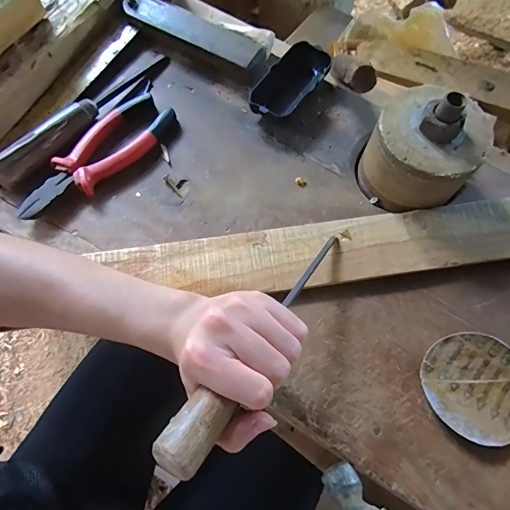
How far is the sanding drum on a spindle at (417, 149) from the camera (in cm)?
36.1
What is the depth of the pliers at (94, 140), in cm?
39.9
